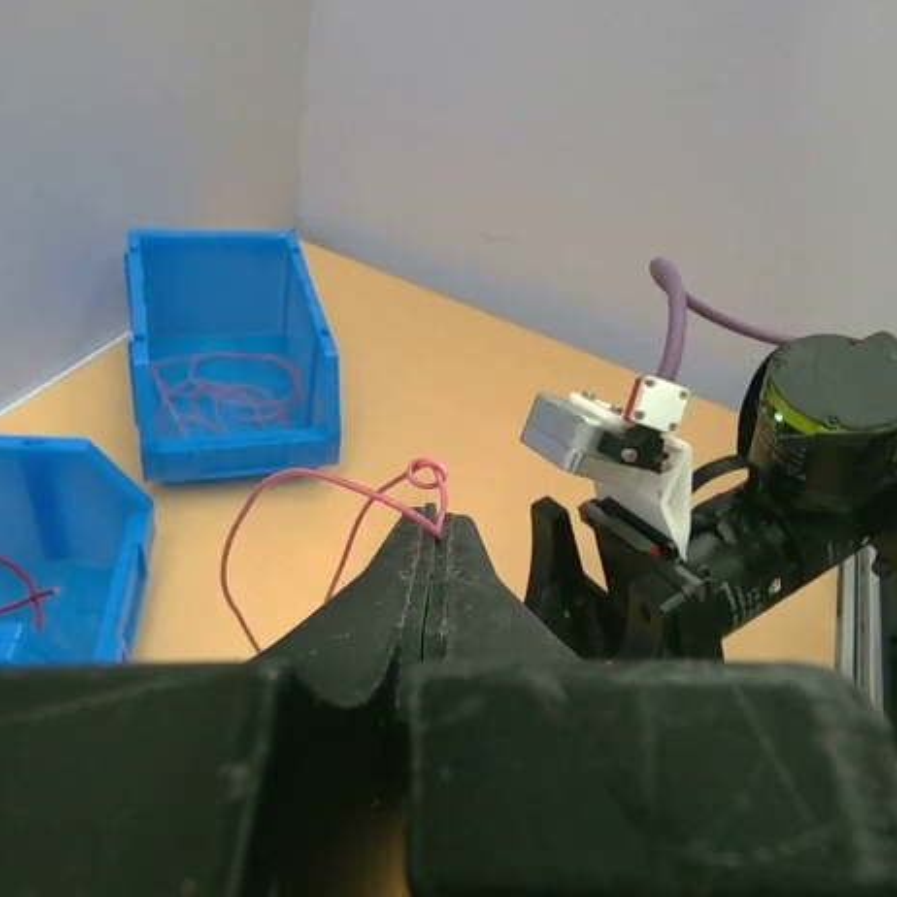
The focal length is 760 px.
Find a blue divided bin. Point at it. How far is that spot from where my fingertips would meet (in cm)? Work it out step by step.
Where the fingertips would meet: at (439, 525), depth ≈ 14.9 cm
Blue divided bin: at (233, 358), depth ≈ 74.3 cm
Forward = object depth - fingertip depth = 74.3 - 14.9 = 59.4 cm
Right of the fingertips ≈ -22.5 cm
Down from the fingertips ≈ -9.8 cm
Distance = √(forward² + right² + down²) = √(59.4² + (-22.5)² + (-9.8)²) = 64.3 cm
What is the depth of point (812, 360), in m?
0.307
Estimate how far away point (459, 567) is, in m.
0.109
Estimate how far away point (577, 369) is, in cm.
85.5
